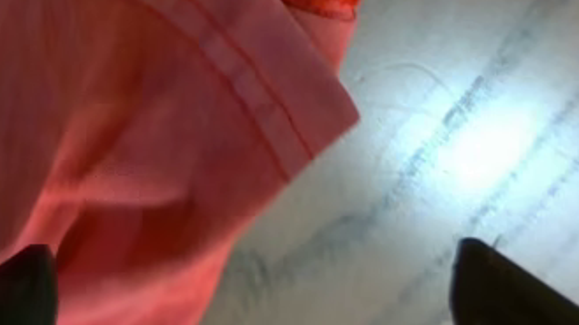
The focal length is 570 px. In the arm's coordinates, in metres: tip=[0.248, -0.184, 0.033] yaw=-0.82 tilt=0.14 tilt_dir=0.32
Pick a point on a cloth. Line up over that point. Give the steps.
Cloth: at (21, 9)
Where the gripper would land: (243, 215)
Gap right in the picture ≈ -0.039 m
Gap up in the picture ≈ 0.043 m
Picture right, in the arm's axes = (cos(yaw), sin(yaw)) = (cos(-0.82), sin(-0.82)) = (0.682, -0.731)
Picture up, in the arm's axes = (-sin(yaw), cos(yaw)) = (0.731, 0.682)
Move = gap right × picture right + gap up × picture up = -0.039 × (0.682, -0.731) + 0.043 × (0.731, 0.682) = (0.005, 0.058) m
Target = tip + move = (0.248, -0.184) + (0.005, 0.058) = (0.253, -0.126) m
Distance to move = √(0.005² + 0.058²) = 0.058 m
Already lined up (within 0.02 m)? 0.058 ≥ 0.02, so no
